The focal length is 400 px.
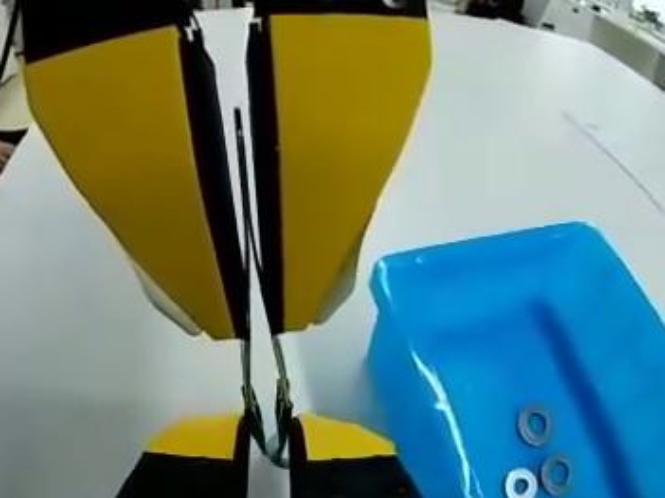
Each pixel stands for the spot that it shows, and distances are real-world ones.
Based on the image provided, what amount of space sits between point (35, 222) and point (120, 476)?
176 millimetres

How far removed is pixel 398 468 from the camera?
79 mm

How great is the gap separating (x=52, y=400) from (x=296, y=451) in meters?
0.119

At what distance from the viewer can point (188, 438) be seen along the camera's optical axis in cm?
8.6

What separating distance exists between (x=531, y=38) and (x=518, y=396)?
78.4 centimetres

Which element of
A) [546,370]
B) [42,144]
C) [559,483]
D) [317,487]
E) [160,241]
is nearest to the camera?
[160,241]

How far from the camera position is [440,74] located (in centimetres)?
42.2

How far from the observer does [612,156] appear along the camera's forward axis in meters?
0.338

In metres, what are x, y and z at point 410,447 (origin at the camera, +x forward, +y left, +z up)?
(0.126, -0.029, -0.069)

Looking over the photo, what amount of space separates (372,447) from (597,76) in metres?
0.762

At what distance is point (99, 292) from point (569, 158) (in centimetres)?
38.2

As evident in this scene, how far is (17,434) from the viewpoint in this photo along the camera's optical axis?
11.7 cm

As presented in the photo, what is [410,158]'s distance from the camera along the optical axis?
0.284 metres

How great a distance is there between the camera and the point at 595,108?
1.412ft

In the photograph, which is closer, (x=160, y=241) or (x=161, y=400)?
(x=160, y=241)

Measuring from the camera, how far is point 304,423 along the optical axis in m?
0.098

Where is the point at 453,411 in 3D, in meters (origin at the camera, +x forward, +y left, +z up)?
(0.151, -0.052, -0.067)

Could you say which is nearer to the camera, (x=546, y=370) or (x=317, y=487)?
(x=317, y=487)

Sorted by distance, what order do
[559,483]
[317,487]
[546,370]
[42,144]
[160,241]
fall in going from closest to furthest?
1. [160,241]
2. [317,487]
3. [559,483]
4. [546,370]
5. [42,144]

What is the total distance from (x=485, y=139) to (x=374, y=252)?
0.182m

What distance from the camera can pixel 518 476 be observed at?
0.130m

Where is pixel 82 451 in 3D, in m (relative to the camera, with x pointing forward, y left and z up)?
(0.121, 0.095, -0.083)

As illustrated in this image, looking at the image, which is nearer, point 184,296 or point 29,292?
point 184,296
